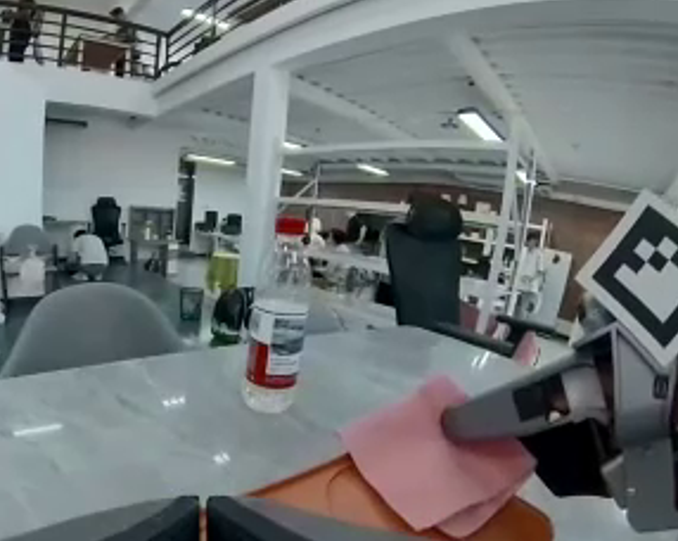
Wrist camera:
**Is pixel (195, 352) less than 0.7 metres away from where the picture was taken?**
Yes.

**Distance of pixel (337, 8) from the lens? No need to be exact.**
2.5 metres.

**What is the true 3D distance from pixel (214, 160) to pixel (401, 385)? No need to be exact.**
5.3 metres.

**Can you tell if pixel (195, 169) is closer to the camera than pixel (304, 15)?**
No.

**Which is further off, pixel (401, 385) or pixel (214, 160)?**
Pixel (214, 160).

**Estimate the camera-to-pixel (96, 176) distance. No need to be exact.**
4.1 metres.

